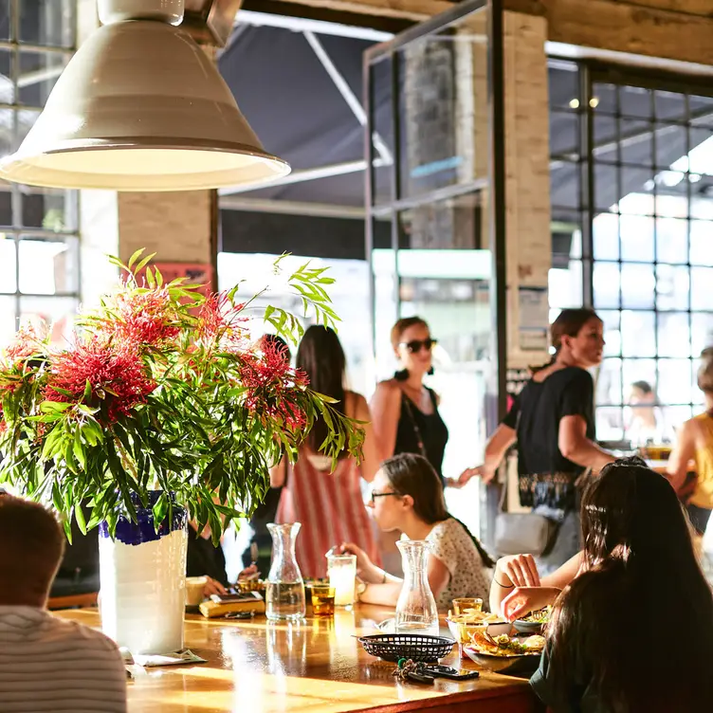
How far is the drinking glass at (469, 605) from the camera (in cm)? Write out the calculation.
Edge pixels: (452, 607), (483, 602)
Actual span ≈ 7.3 cm
Apparent span = √((483 − 452)² + (607 − 602)²) = 31 px
Focal length ≈ 1150 px
Depth = focal length × actual span / apparent span = 1150 × 7.3 / 31 = 270.8 cm
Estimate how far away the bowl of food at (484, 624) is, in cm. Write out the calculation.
Edge pixels: (448, 627), (512, 625)
Actual span ≈ 14.2 cm
Apparent span = √((512 − 448)² + (627 − 625)²) = 64 px
Depth = focal length × actual span / apparent span = 1150 × 14.2 / 64 = 255.2 cm
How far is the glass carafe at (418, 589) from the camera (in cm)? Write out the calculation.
Edge pixels: (419, 541), (416, 633)
Actual span ≈ 21.0 cm
Apparent span = √((419 − 416)² + (633 − 541)²) = 92 px
Depth = focal length × actual span / apparent span = 1150 × 21.0 / 92 = 262.5 cm
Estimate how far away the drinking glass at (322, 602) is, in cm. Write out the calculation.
Edge pixels: (322, 583), (322, 616)
Actual span ≈ 8.8 cm
Apparent span = 616 − 583 = 33 px
Depth = focal length × actual span / apparent span = 1150 × 8.8 / 33 = 306.7 cm
